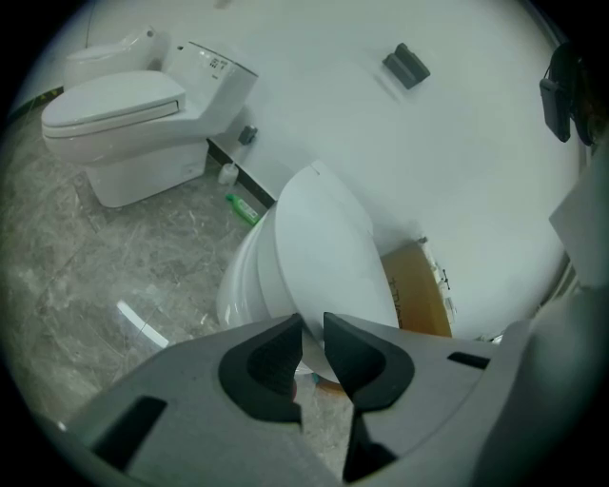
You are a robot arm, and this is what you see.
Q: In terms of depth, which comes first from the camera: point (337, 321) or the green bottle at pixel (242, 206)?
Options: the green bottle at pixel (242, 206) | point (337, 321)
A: point (337, 321)
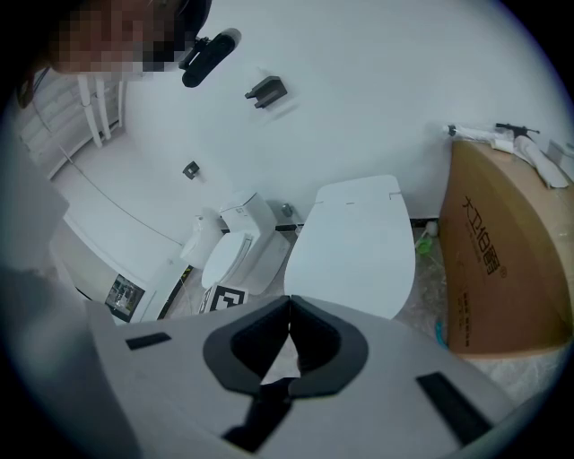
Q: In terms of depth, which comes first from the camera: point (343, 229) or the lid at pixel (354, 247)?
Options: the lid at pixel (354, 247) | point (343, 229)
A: the lid at pixel (354, 247)
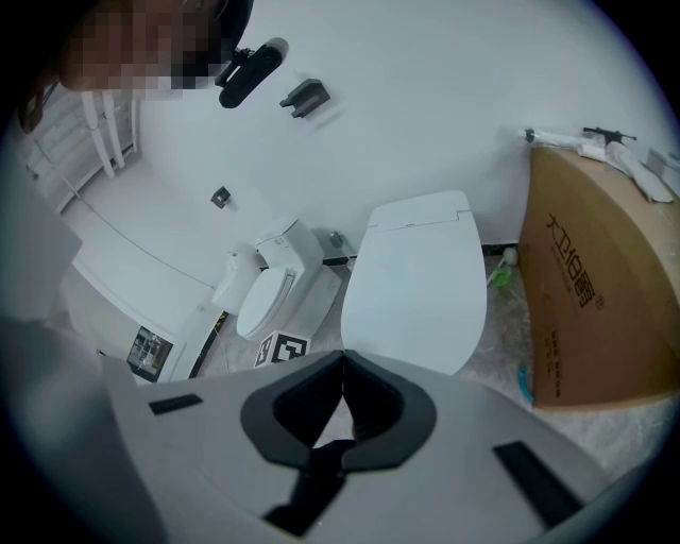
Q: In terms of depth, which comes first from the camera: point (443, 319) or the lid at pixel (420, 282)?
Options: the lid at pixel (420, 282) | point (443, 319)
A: point (443, 319)
